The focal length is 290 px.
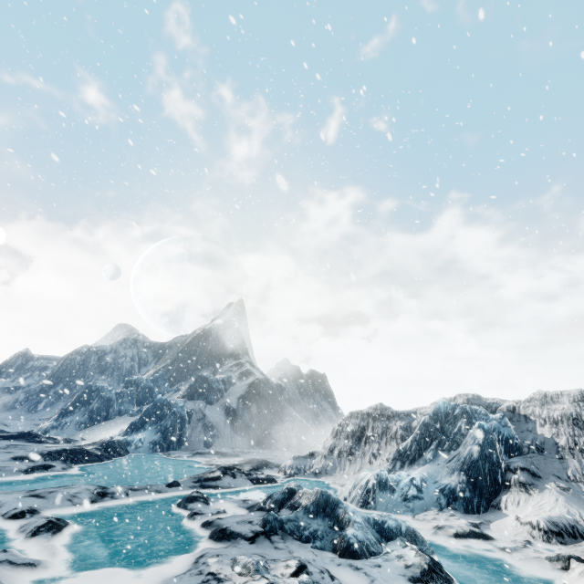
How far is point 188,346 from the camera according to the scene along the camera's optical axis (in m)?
63.3

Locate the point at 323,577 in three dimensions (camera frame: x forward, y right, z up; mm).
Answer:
(6012, 648, -5871)

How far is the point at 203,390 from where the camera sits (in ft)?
146

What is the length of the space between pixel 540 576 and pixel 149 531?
11026 mm

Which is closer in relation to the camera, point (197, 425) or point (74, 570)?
point (74, 570)

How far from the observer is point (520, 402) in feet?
60.3

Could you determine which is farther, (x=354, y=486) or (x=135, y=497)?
(x=354, y=486)

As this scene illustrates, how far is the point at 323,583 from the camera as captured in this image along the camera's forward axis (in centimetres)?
579

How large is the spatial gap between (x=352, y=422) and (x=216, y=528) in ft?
56.3

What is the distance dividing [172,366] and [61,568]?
56625 millimetres

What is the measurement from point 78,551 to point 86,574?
2.16 meters

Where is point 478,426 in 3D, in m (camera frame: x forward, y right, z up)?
(15.87, 10.14, -7.31)

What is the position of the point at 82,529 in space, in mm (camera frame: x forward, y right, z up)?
(8648, -6203, -7040)

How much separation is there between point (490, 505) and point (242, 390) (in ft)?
127

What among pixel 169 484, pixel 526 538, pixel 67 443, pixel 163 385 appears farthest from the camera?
pixel 163 385

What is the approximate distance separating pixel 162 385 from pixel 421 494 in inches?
2005

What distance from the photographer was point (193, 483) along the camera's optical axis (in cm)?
1478

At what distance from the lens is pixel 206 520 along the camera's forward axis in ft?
30.4

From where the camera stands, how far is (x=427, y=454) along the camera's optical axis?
16.1 meters

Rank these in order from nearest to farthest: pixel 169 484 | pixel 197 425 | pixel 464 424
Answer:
pixel 169 484 → pixel 464 424 → pixel 197 425

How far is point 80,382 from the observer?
252 feet

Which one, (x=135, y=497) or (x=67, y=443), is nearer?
(x=135, y=497)

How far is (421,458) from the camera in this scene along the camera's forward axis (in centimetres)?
1616
